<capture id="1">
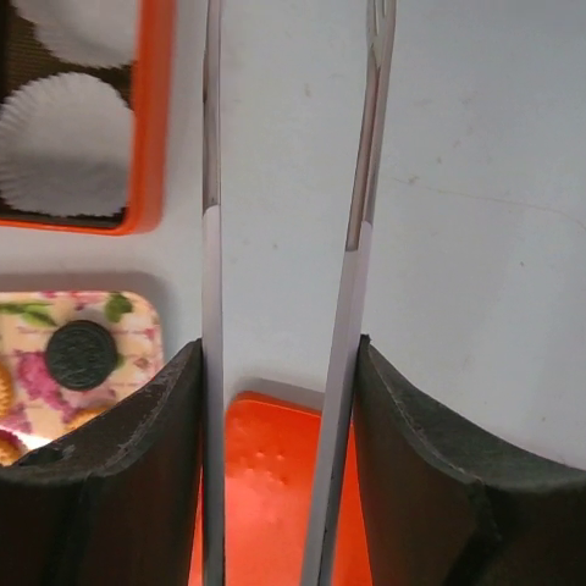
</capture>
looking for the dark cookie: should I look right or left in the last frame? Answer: Left.
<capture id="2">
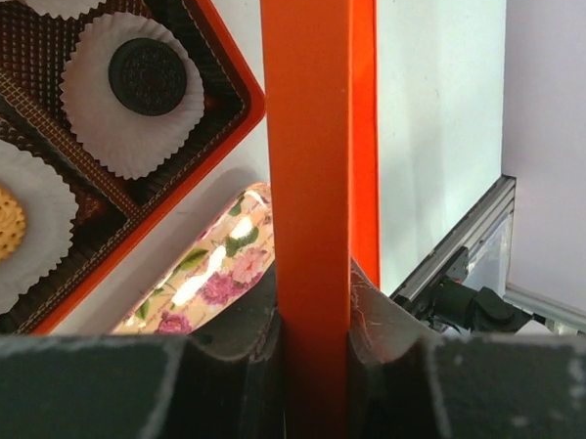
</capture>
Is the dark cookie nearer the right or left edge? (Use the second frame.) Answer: Left.
